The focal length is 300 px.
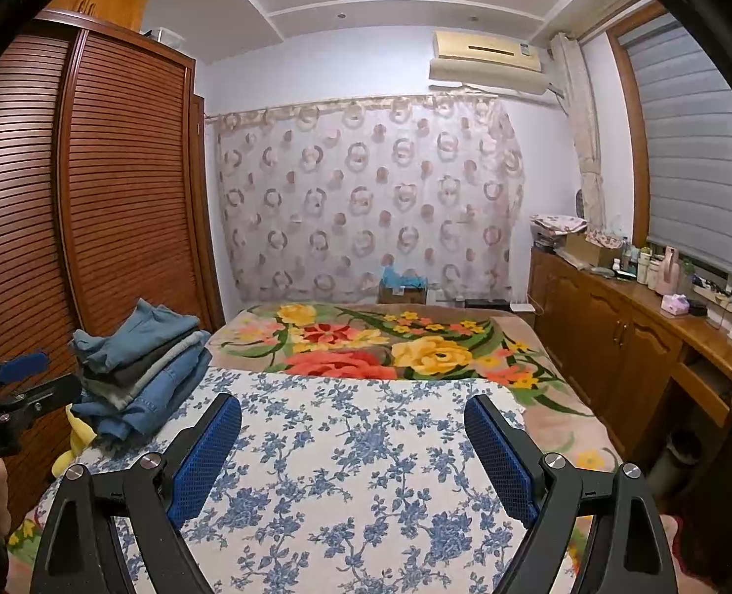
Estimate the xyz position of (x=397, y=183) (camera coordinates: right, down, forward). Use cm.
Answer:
(22.3, -79.6, 207.0)

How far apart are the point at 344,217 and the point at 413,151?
690 mm

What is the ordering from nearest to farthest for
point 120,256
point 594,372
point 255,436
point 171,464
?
point 171,464, point 255,436, point 120,256, point 594,372

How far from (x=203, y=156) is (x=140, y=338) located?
6.266ft

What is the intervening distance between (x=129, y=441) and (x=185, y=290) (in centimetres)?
103.2

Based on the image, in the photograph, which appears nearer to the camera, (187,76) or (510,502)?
(510,502)

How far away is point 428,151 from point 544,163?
0.91 metres

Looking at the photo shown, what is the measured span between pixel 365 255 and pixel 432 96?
1294 millimetres

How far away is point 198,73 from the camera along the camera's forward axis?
1777 millimetres

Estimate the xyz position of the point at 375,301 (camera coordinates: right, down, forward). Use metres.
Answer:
(0.069, 0.032, 2.350)

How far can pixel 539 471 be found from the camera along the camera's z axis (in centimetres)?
6.7

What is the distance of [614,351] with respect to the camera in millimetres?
1137

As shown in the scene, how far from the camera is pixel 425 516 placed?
0.898ft

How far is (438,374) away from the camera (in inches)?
40.87

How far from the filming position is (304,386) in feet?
1.71

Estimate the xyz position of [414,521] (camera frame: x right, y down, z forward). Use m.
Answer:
(0.055, 0.242, 0.269)

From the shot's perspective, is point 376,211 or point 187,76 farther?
point 376,211

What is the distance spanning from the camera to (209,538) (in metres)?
0.23

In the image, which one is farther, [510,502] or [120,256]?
[120,256]

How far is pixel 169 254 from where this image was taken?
1.12 m

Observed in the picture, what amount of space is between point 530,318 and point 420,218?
107.5 cm

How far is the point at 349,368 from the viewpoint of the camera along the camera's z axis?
1.09 meters

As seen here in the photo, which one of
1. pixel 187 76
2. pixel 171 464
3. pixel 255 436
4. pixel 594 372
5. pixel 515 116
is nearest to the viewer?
pixel 171 464
